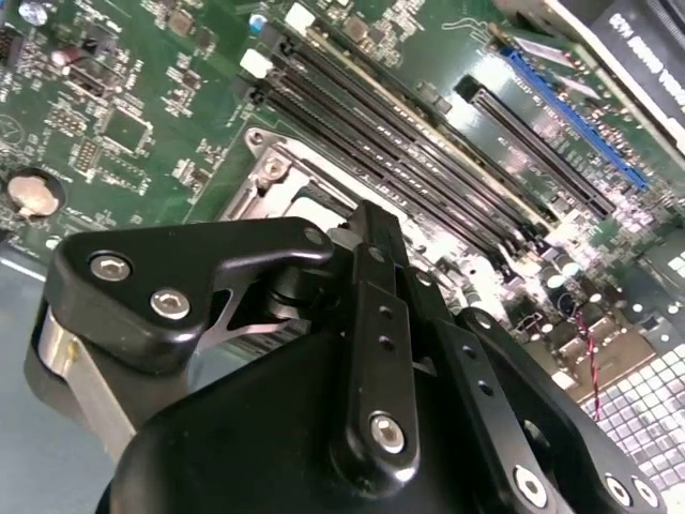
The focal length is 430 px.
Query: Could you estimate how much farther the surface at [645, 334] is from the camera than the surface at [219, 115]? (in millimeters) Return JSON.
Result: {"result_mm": 39}
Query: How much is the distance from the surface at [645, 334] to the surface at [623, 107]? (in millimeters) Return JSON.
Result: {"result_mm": 155}
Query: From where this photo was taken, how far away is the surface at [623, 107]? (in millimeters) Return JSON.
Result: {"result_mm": 105}
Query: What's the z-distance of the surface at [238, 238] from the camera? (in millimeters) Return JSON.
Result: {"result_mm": 98}
